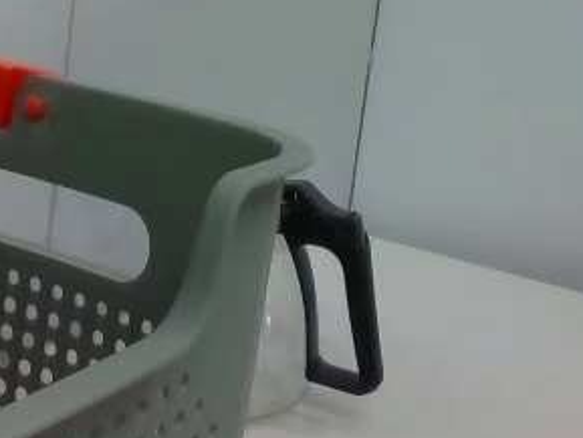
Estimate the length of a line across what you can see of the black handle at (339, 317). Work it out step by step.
Physical span ≈ 10.6 cm
Endpoints: (316, 189), (353, 394)
Span in the image = √((353 − 316)² + (394 − 189)²) = 208 px
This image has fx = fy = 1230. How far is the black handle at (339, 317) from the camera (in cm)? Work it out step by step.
Depth = focal length × physical span ÷ span in the image = 1230 × 10.6 ÷ 208 = 62.7 cm
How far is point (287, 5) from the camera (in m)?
0.886
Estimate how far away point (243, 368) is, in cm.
34.7
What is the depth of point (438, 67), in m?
0.986
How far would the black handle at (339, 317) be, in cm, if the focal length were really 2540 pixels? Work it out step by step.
Depth = focal length × physical span ÷ span in the image = 2540 × 10.6 ÷ 208 = 129.4 cm
